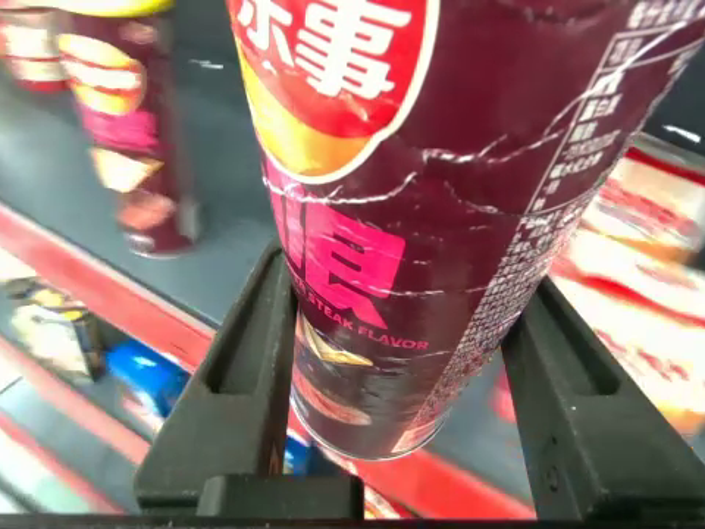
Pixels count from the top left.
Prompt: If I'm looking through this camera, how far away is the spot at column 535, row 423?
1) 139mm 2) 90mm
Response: 2) 90mm

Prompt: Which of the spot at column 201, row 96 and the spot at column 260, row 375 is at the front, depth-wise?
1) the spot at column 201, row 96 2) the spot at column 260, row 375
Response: 2) the spot at column 260, row 375

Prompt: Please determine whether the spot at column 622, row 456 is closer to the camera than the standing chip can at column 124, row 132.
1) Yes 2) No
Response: 1) Yes

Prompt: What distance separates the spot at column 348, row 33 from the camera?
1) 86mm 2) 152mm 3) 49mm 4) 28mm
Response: 3) 49mm

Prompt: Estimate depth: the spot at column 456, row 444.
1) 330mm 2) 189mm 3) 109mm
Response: 1) 330mm

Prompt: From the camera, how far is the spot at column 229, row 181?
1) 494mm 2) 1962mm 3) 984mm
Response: 1) 494mm

